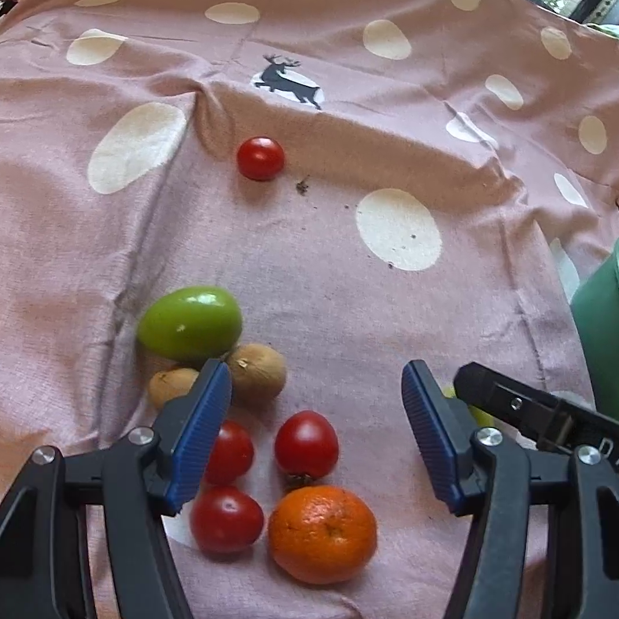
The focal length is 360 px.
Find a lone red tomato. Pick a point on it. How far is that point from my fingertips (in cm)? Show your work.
Where the fingertips would meet: at (321, 369), depth ≈ 13.1 cm
Lone red tomato: at (260, 158), depth ≈ 20.8 cm
Ahead = object depth - fingertip depth = 20.8 - 13.1 = 7.7 cm
Right of the fingertips ≈ -3.7 cm
Down from the fingertips ≈ -10.8 cm
Distance = √(ahead² + right² + down²) = √(7.7² + (-3.7)² + (-10.8)²) = 13.8 cm
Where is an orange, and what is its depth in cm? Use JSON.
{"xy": [322, 533], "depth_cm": 9.9}
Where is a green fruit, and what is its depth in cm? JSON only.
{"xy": [191, 320], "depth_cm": 13.4}
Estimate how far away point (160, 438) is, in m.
0.072
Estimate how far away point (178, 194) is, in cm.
18.1
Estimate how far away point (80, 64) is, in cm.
22.1
